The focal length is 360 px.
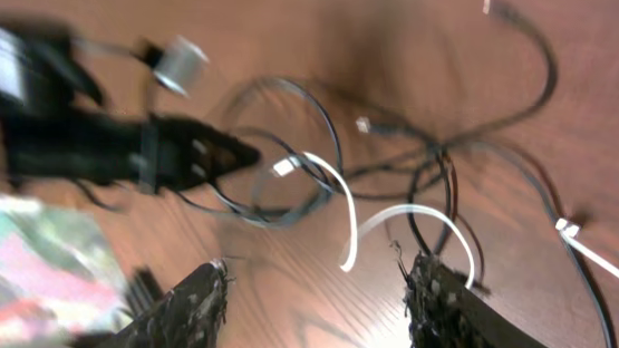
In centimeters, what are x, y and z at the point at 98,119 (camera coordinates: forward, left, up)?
(28.4, 16.9, 4.3)

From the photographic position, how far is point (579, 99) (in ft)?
1.007

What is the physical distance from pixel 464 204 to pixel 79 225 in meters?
0.972

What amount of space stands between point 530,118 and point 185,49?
0.312m

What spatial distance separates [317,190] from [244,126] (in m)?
0.193

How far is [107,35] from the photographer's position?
796 mm

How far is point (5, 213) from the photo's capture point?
32.44 inches

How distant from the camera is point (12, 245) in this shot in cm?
86.5

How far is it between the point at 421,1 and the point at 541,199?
26.2cm

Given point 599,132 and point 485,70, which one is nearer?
point 599,132

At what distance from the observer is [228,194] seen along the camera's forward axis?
0.576 metres

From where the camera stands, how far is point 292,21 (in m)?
0.567

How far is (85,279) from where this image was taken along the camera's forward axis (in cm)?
102.7

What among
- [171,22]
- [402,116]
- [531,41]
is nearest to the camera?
[531,41]

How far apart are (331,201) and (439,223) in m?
0.134

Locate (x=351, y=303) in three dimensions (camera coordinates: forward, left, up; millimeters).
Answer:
(403, -47, -143)

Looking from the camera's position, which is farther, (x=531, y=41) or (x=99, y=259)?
(x=99, y=259)

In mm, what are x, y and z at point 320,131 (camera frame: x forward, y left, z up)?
(482, -15, 57)

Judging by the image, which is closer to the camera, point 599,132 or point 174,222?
point 599,132

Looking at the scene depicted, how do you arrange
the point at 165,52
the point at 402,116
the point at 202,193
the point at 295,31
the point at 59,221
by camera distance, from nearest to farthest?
the point at 165,52
the point at 402,116
the point at 295,31
the point at 202,193
the point at 59,221

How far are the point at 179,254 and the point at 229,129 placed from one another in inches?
9.22

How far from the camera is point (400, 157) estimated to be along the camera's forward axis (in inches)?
15.79

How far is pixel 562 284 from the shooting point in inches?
11.43
